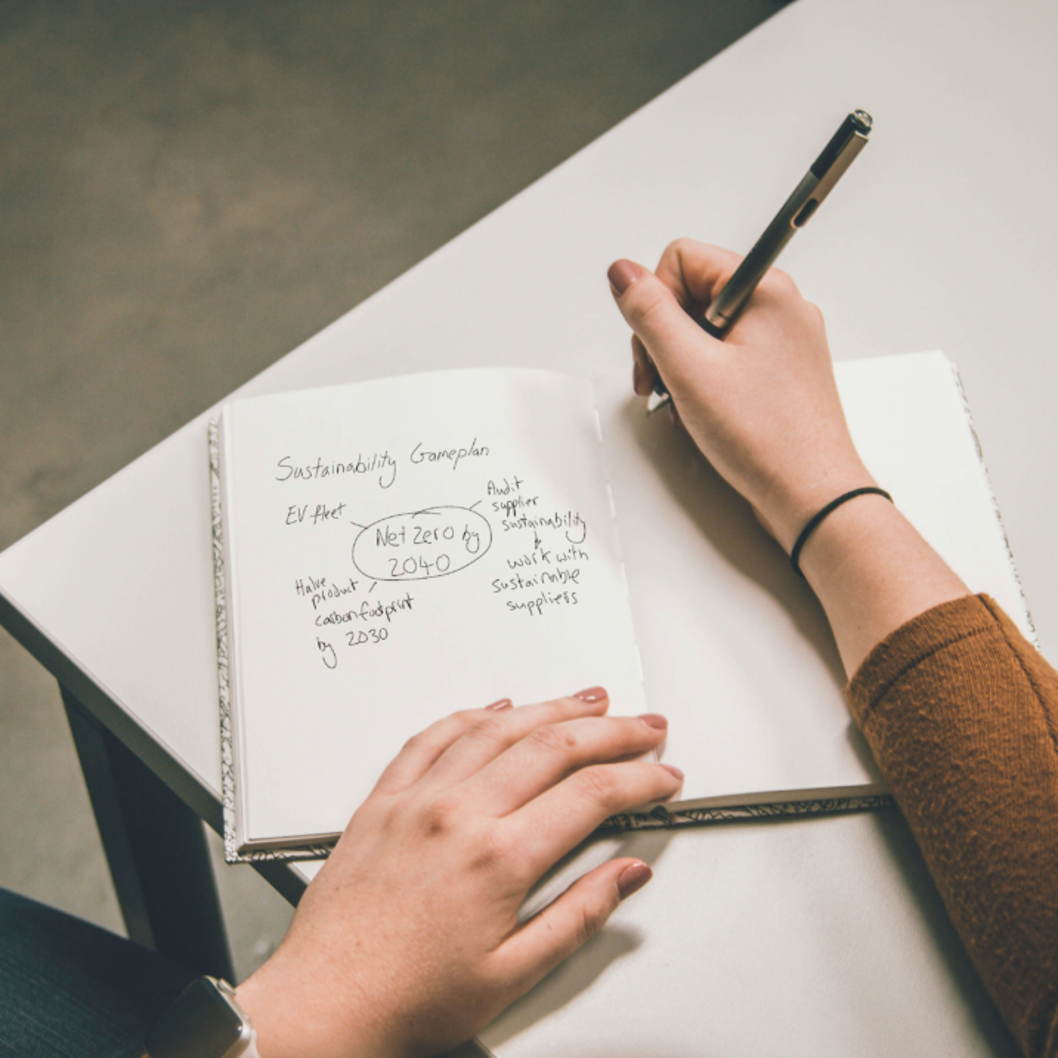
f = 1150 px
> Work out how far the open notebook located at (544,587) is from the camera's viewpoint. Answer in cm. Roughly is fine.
Its depth is about 41 centimetres.
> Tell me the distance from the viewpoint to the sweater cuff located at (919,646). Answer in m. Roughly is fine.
That's 0.38 metres.
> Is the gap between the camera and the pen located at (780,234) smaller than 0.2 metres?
No.
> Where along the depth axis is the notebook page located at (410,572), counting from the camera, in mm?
Depth: 411 millimetres.
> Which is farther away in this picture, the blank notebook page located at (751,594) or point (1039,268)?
The farther one is point (1039,268).
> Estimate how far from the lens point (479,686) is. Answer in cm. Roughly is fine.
Estimated at 40 centimetres.
